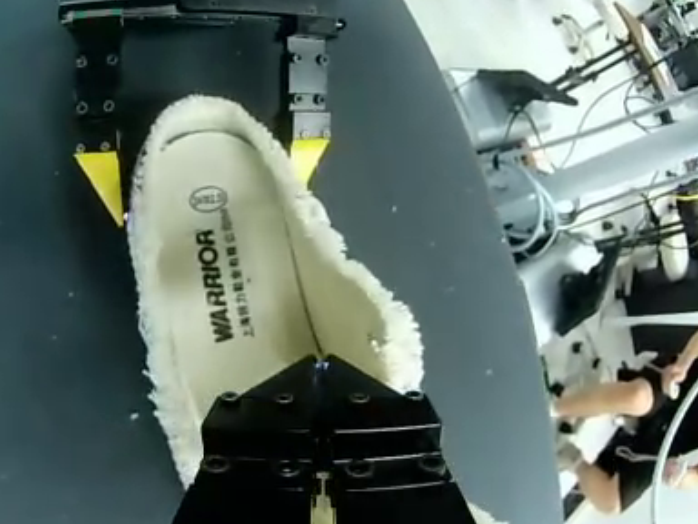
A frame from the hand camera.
Along the camera's viewing axis, the fleece insole @ 239,304 is 7 in out.
Checking the surface at 33,404 against the surface at 438,71, the one with less depth is the surface at 33,404.
Straight-line distance, the surface at 144,279 to the fleece insole @ 239,304: 2 in.
Depth-wise, of the surface at 144,279 and the surface at 555,13, the nearer is the surface at 144,279.
The vector from the surface at 555,13 to the surface at 266,241 has a length of 117 in.
Of the surface at 580,35 and the surface at 266,241, the camera is farther from the surface at 580,35.
